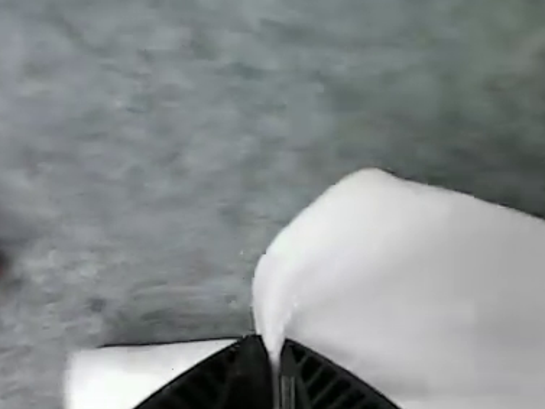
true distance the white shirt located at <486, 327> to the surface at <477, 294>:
0.009 meters
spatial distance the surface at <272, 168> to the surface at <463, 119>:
0.038 meters
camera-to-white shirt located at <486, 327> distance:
0.137 meters
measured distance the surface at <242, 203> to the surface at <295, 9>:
0.039 meters
